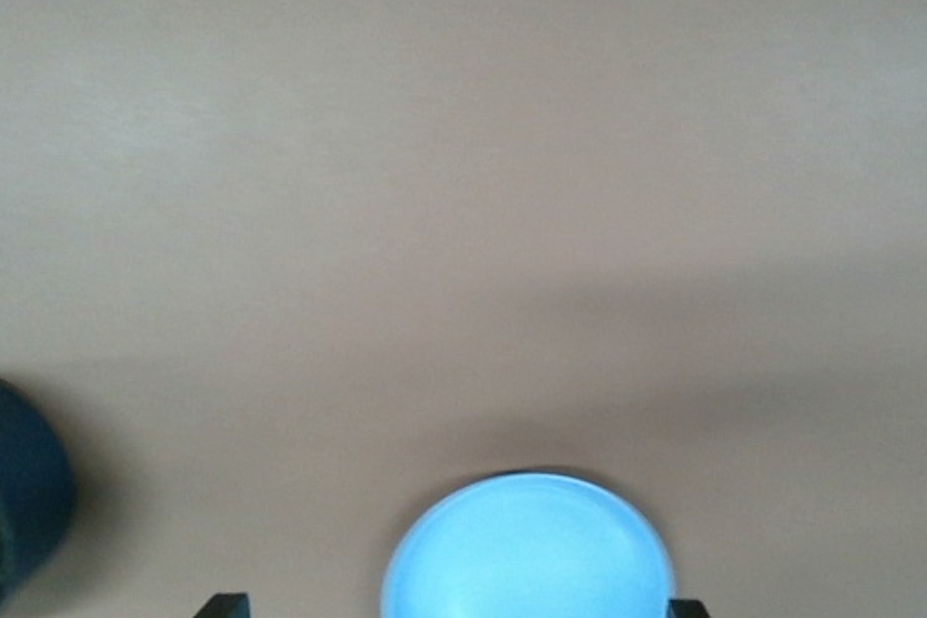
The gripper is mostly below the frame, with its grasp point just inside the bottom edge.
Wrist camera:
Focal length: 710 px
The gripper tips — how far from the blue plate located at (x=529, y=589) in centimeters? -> 35.2 cm
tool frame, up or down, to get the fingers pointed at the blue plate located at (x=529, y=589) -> down
